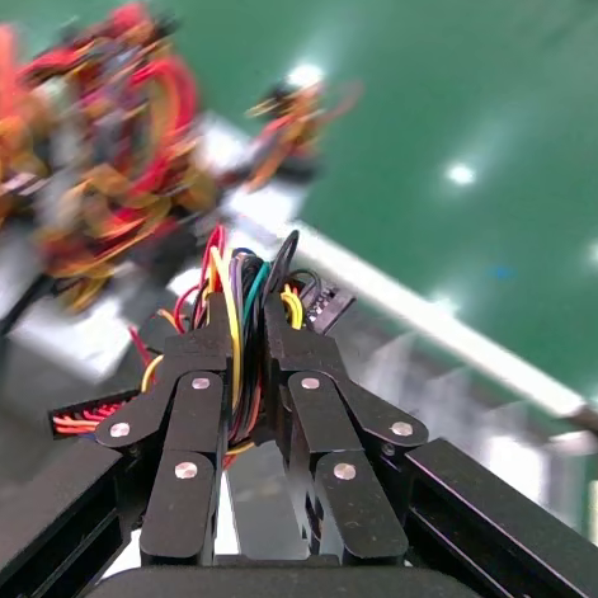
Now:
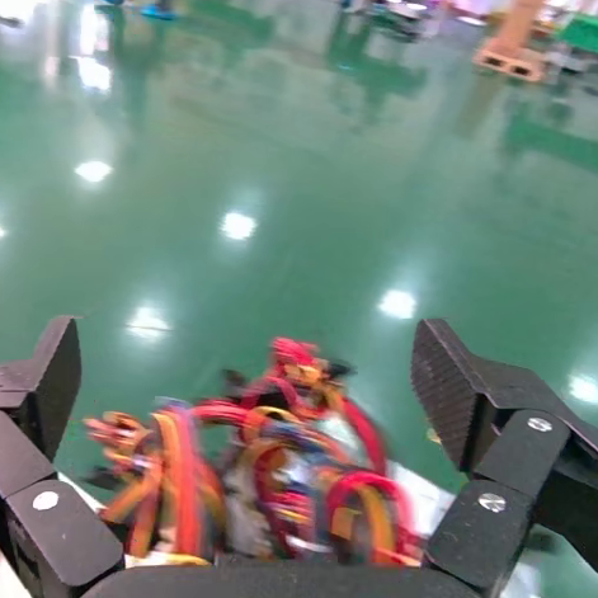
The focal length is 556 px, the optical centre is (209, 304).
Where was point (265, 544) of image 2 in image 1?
[78, 151]
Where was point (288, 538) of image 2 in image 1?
[94, 143]
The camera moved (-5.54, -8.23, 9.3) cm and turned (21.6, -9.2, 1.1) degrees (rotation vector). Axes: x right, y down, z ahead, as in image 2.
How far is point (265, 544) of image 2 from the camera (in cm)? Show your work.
Match in image 1: (78, 151)
Lens distortion: small
With the camera's turn undone = (78, 151) rotated by (-21.6, 9.2, -1.1) degrees = (172, 368)
Parallax in y = 368 − 544 = -176 px
Pixels from centre = 368 − 304 = 64 px
Depth = (focal length × move down − pixels from centre × move ahead) / parallax = (556 × (-8.23) − 64 × 9.3) / (-176) = (-4575.88 − 595.2) / (-176) = -5171.08 / (-176) = 29.4 cm
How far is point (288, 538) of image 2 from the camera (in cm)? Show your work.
Match in image 1: (94, 143)
Lens distortion: small
With the camera's turn undone = (94, 143) rotated by (-21.6, 9.2, -1.1) degrees = (187, 360)
Parallax in y = 360 − 538 = -178 px
Pixels from centre = 360 − 304 = 56 px
Depth = (focal length × move down − pixels from centre × move ahead) / parallax = (556 × (-8.23) − 56 × 9.3) / (-178) = (-4575.88 − 520.8) / (-178) = -5096.68 / (-178) = 28.6 cm
